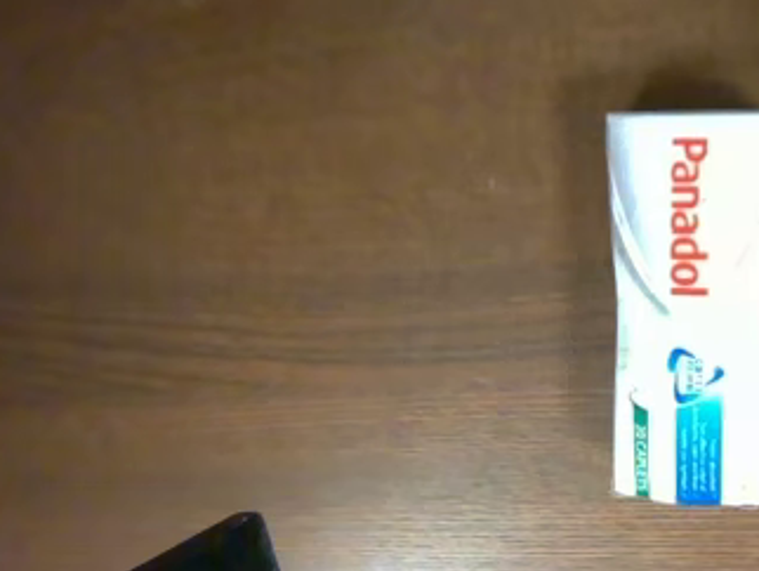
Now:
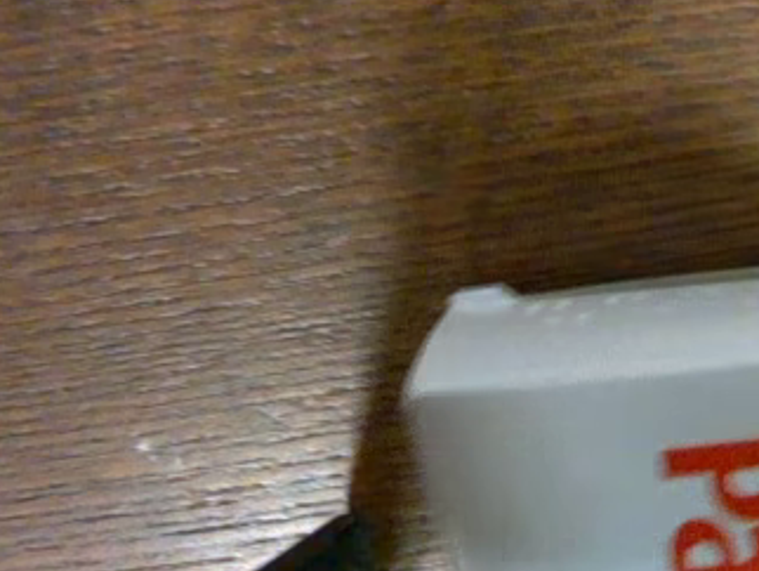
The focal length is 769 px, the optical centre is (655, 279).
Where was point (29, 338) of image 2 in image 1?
[466, 140]
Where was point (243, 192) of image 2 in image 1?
[541, 93]
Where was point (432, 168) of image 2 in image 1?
[600, 87]
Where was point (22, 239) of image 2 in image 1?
[472, 106]
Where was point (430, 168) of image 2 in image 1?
[600, 87]
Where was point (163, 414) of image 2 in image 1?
[502, 171]
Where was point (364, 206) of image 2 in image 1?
[578, 99]
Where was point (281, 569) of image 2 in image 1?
on the gripper
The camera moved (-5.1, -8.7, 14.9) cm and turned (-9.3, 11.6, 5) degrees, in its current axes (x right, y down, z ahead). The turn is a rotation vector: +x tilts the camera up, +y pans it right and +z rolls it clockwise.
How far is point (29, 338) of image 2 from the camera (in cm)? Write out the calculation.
Match in image 1: (466, 140)
Lens distortion: too large to triangulate
Depth by eye ≈ 8.6 cm
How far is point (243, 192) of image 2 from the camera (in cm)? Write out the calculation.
Match in image 1: (541, 93)
Lens distortion: small
With the camera's turn undone = (541, 93) rotated by (9.3, -11.6, -5) degrees = (339, -42)
Parallax in y = -42 − 192 = -234 px
Pixels from centre = -42 − 279 = -321 px
Depth = (focal length × move down − pixels from centre × move ahead) ÷ parallax = (769 × (-8.7) − (-321) × 14.9) ÷ (-234) = (-6690.3 − (-4782.9)) ÷ (-234) = -1907.4 ÷ (-234) = 8.2 cm
